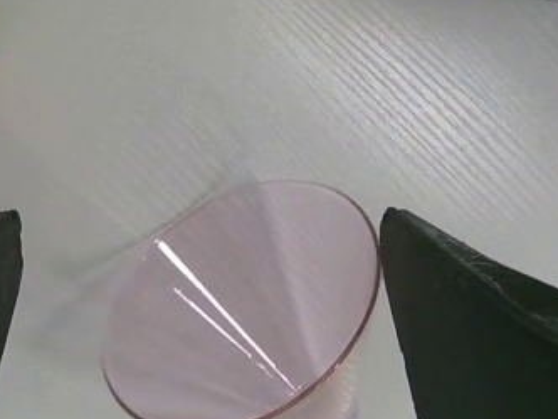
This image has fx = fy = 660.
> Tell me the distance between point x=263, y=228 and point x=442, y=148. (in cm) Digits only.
9.5
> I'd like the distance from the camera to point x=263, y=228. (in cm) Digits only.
30.6
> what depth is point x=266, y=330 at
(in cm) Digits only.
31.4
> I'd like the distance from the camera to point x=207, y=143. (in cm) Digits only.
29.3
